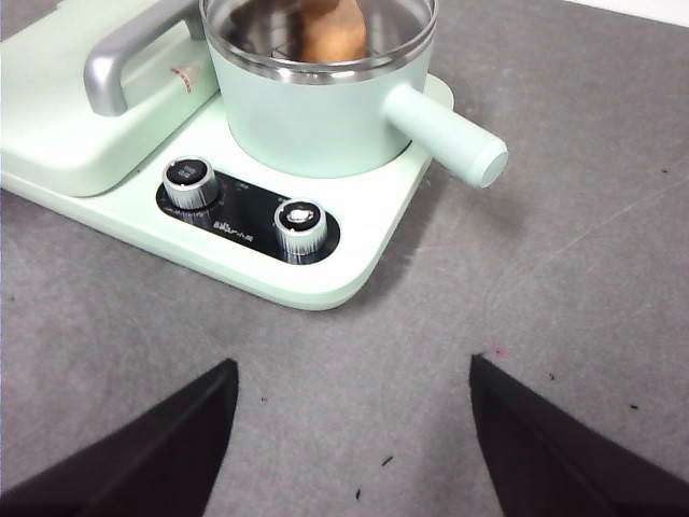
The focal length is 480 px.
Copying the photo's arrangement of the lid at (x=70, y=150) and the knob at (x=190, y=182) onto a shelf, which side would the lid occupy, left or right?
left
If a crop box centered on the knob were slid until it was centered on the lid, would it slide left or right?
left
